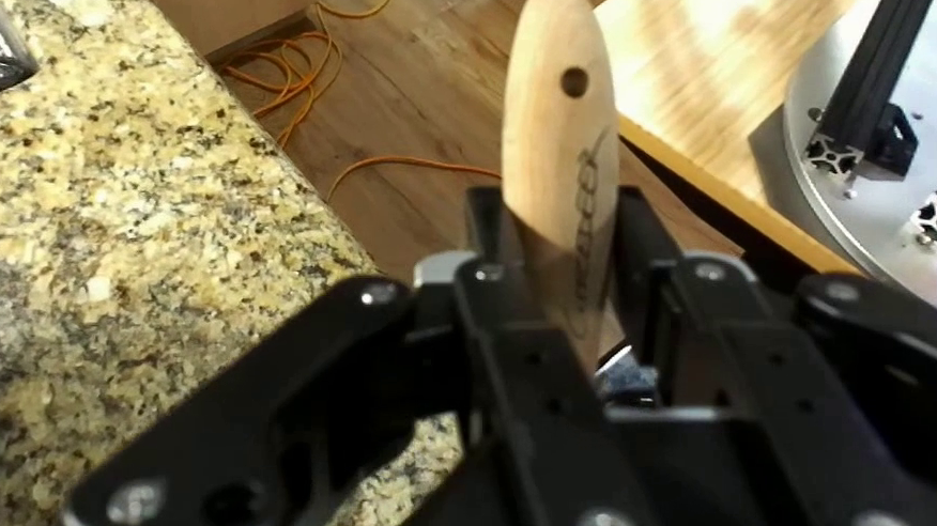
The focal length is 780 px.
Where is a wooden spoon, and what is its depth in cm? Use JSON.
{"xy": [554, 135], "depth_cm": 14.7}
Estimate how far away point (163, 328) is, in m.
0.417
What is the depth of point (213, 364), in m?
0.405
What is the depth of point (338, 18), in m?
1.837
